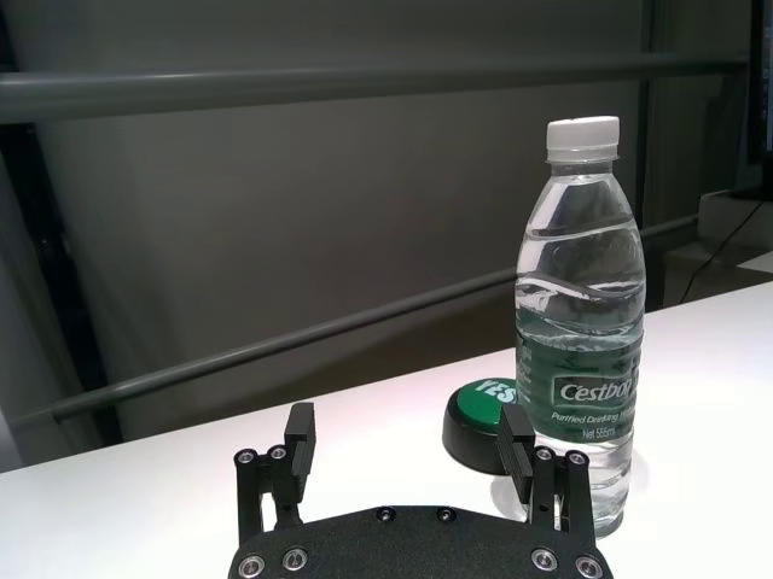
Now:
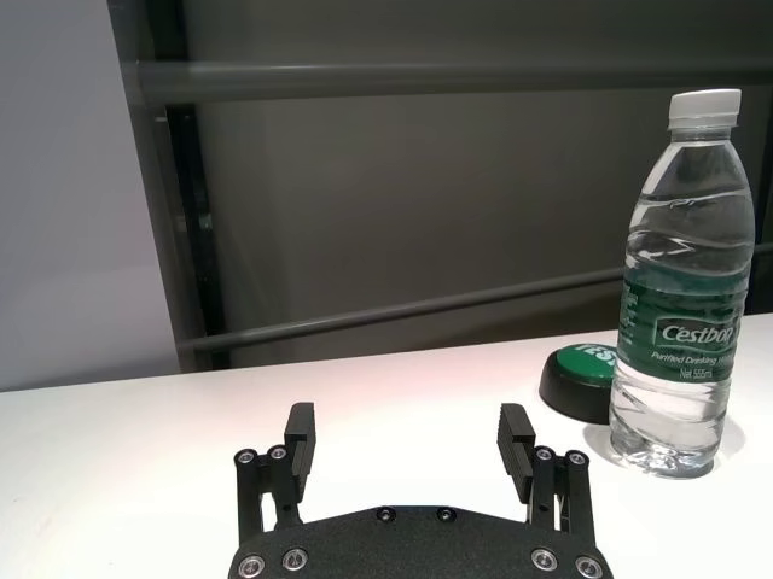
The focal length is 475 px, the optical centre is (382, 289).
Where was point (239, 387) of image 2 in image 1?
[95, 477]
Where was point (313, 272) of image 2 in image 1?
[202, 300]
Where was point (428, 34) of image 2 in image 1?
[304, 35]
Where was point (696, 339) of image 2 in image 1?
[596, 397]
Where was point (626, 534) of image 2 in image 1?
out of view
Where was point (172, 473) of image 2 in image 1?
out of view
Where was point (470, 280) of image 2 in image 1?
[375, 291]
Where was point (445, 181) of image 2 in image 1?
[338, 191]
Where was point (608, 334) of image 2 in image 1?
[511, 353]
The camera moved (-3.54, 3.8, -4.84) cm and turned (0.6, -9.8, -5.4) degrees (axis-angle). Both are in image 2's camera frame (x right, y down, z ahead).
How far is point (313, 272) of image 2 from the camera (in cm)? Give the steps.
In image 1: (202, 300)
Lens distortion: small
Without the rotation = (202, 300) rotated by (-0.6, 9.8, 5.4) degrees = (289, 292)
Disparity in x = 289 - 313 = -24 px
Pixels from centre = 289 - 382 = -93 px
Depth = (focal length · move right - pixels from centre · move ahead) / disparity = (475 · (-3.54) - (-93) · (-4.84)) / (-24) = (-1681.5 - 450.12) / (-24) = -2131.62 / (-24) = 88.8 cm
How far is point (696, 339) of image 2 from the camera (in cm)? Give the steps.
In image 1: (596, 397)
Lens distortion: small
Without the rotation = (596, 397) rotated by (-0.6, 9.8, 5.4) degrees = (691, 439)
Disparity in y = 439 - 339 = 100 px
Pixels from centre = 439 - 289 = 150 px
Depth = (focal length · move down - pixels from centre · move ahead) / disparity = (475 · 3.8 - 150 · (-4.84)) / 100 = (1805 - (-726)) / 100 = 2531 / 100 = 25.3 cm
